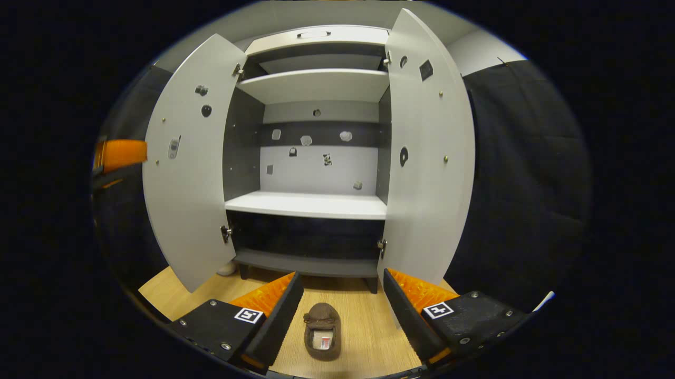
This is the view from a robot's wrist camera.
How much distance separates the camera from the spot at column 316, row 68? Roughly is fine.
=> Close to 59 centimeters.
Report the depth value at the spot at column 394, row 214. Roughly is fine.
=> 38 centimeters or so.
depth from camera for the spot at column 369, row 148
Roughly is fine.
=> I'd say 70 centimeters.
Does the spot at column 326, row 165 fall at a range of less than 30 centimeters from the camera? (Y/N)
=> N
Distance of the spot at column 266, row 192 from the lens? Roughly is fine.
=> About 69 centimeters from the camera.
